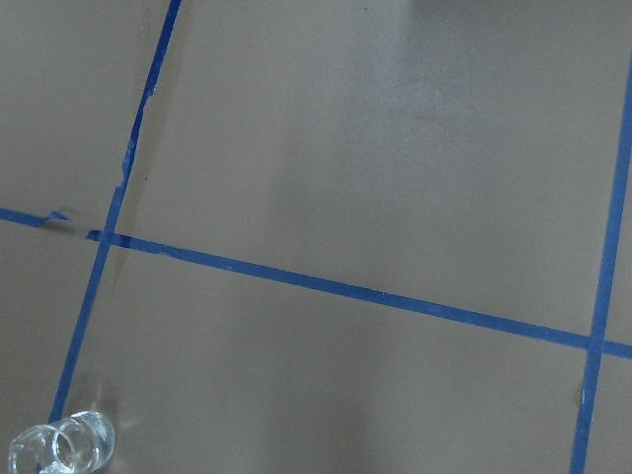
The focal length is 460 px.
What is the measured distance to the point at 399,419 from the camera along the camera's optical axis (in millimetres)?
350

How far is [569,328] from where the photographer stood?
0.347 m

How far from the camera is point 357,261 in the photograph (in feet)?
1.213

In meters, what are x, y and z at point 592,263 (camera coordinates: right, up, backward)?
(0.212, -0.021, -0.352)

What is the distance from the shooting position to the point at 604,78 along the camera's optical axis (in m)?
0.371

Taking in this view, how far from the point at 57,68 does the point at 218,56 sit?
0.503 feet

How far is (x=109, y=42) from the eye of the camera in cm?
42.0

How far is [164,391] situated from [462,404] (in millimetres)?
236

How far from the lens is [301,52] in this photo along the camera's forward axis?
0.400 meters

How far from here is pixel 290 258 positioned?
0.375 m

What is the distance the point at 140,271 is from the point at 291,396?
0.537 ft

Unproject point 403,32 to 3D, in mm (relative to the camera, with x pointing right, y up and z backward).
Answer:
(74, 175, -393)

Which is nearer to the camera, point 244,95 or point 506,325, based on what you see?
point 506,325

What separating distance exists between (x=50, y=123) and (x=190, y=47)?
145 mm

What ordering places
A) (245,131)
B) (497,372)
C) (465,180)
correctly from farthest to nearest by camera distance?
1. (245,131)
2. (465,180)
3. (497,372)

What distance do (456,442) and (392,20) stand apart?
0.349 meters

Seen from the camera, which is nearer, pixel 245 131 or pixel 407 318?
pixel 407 318

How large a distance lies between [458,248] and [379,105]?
0.136 m

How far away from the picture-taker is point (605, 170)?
0.361m

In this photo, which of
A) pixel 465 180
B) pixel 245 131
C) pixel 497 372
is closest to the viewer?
pixel 497 372

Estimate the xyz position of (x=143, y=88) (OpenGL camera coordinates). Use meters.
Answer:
(-0.156, 0.132, -0.410)

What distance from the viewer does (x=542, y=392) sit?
0.342 metres
